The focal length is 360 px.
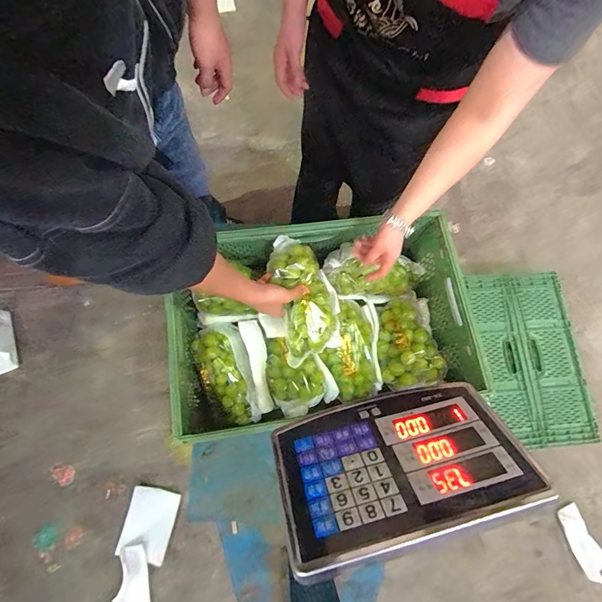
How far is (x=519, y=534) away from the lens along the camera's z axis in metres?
1.169

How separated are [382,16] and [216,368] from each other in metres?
0.713

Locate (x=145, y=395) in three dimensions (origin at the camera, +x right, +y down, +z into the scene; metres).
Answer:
(-0.594, 0.361, 1.388)

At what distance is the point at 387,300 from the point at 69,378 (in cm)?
126.8

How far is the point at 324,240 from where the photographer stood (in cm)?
82.9

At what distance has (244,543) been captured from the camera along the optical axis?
1.003 metres

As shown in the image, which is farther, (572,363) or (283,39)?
(572,363)

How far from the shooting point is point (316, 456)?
1.229 ft

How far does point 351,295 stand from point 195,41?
0.599 metres

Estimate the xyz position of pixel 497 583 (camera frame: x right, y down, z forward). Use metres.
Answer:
(0.597, 0.860, 1.107)

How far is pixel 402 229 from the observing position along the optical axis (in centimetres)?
69.4

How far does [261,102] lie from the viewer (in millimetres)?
1612

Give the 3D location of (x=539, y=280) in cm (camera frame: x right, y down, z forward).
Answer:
(91.3, -7.9, 139.4)

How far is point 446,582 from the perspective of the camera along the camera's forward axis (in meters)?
1.086

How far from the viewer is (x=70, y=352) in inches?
56.69

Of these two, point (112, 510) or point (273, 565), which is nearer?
point (273, 565)

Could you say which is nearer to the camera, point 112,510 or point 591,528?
point 591,528

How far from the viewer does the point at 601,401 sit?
4.670 ft

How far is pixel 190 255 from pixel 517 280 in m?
1.386

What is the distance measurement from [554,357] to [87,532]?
72.63 inches

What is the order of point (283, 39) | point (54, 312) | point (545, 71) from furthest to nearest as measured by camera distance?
point (54, 312), point (283, 39), point (545, 71)

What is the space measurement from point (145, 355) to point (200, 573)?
769 mm

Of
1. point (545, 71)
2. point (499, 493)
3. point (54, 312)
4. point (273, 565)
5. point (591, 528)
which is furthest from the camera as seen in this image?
point (54, 312)
